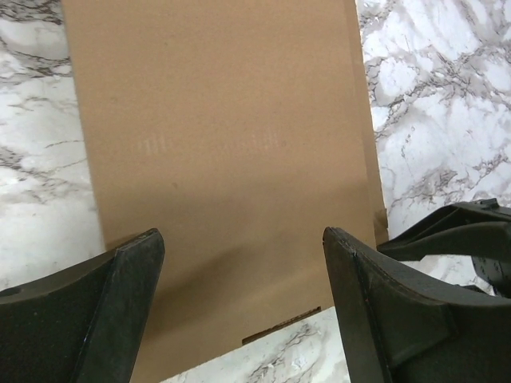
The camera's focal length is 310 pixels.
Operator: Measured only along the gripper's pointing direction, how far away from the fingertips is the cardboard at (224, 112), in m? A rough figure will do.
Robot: Along the gripper's pointing direction, the cardboard at (224, 112) lies ahead of the fingertips by 0.07 metres.
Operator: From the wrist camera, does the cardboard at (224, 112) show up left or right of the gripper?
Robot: Relative to the end effector, the cardboard at (224, 112) falls on the left.
